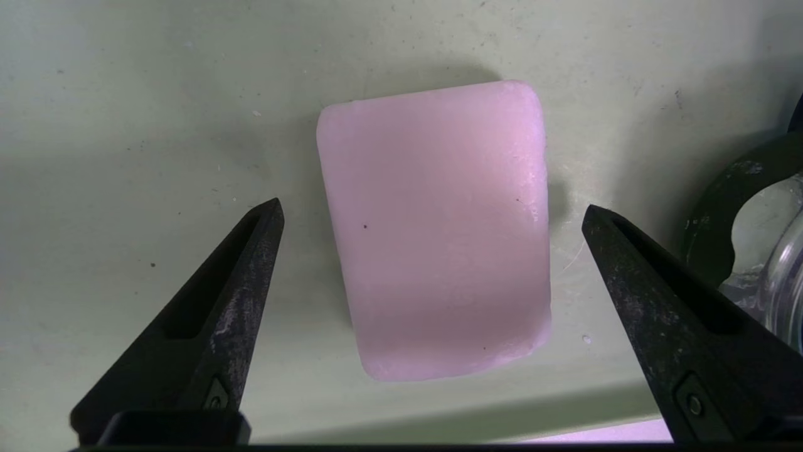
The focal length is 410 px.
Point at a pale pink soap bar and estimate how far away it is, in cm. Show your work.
Location: (438, 232)
Endpoints: (424, 91), (463, 374)
Apparent size = √((463 − 424)² + (374 − 91)²) = 286 px
True size ≈ 8.2 cm
Distance = focal length × true size / apparent size = 410 × 8.2 / 286 = 11.8 cm
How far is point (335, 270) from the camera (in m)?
0.141
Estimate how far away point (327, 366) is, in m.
0.151
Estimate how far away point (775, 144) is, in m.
0.114
